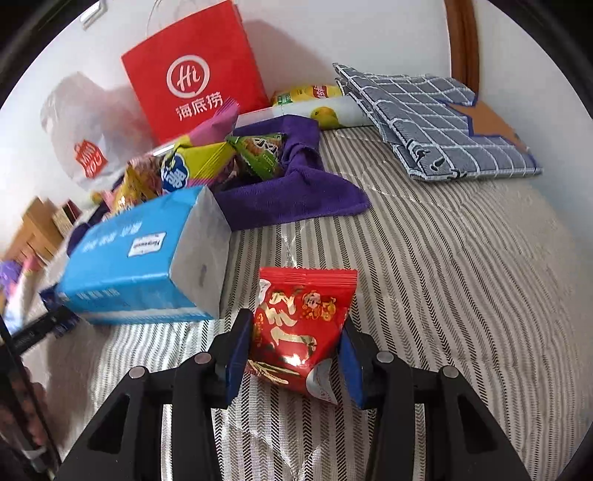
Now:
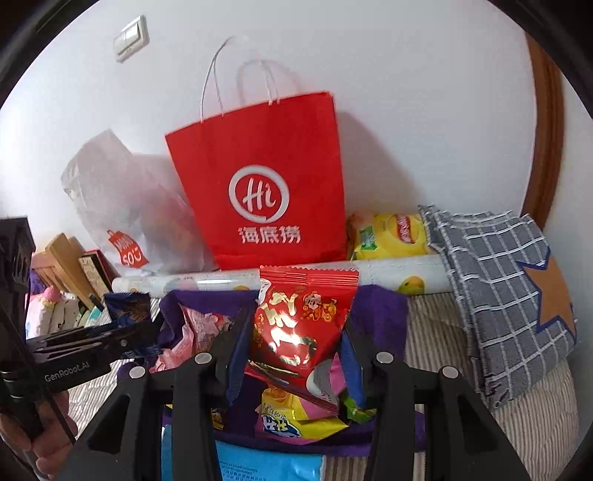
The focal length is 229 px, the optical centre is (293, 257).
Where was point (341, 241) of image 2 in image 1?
[256, 96]
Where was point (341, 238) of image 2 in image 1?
[255, 94]
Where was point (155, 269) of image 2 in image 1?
[112, 168]
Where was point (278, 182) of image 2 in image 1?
[200, 63]
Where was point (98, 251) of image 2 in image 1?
[69, 201]
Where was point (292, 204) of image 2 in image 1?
[212, 75]
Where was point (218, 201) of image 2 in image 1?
[159, 90]
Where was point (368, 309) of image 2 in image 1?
[281, 132]
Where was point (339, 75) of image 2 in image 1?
out of view
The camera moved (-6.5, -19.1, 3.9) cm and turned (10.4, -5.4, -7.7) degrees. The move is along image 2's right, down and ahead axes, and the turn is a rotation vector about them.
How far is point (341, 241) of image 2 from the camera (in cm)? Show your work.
Same point in image 1: (256, 96)
Lens distortion: too large to triangulate
Depth by eye ≈ 32.0 cm
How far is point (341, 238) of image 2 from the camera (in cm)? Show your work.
Same point in image 1: (255, 94)
Lens distortion: too large to triangulate
Depth by eye ≈ 31.5 cm
